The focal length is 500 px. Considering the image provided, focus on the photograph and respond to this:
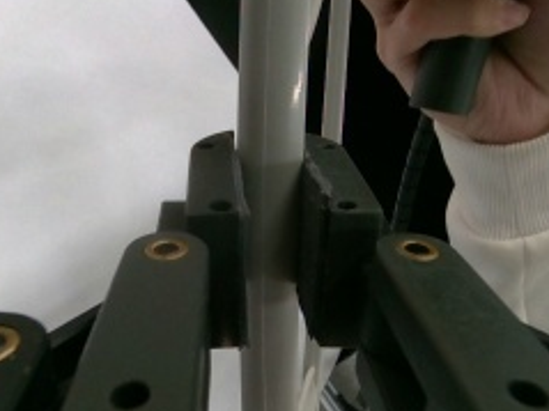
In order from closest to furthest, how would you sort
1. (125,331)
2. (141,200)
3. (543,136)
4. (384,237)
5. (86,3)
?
(125,331) → (384,237) → (543,136) → (141,200) → (86,3)

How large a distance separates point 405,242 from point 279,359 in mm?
38

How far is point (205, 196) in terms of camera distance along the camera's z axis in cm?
9.1

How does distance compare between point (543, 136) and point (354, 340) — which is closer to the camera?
point (354, 340)

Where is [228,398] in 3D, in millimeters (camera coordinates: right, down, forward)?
(-28, 115, 291)

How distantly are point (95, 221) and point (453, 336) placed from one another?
25.1 cm

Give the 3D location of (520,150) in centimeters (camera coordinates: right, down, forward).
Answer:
(10.2, -2.3, 21.6)

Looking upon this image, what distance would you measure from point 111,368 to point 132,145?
0.305 metres

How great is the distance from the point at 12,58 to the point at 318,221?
28.1 centimetres

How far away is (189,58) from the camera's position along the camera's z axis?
48.0 cm

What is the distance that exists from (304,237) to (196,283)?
36mm

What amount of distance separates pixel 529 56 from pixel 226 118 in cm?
31.1

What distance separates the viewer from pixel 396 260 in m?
0.079

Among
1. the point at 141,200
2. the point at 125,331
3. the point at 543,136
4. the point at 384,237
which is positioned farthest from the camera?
the point at 141,200

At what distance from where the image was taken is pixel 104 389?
0.052 meters

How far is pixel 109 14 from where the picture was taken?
40.6cm

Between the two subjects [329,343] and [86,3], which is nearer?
[329,343]

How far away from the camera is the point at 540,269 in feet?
0.811

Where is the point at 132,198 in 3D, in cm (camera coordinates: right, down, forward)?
(-9.2, -0.4, 31.4)

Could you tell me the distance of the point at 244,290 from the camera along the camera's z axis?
8.9 cm

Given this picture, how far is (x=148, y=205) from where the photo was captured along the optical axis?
0.323 metres

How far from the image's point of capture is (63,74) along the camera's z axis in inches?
12.75

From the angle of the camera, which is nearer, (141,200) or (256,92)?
(256,92)
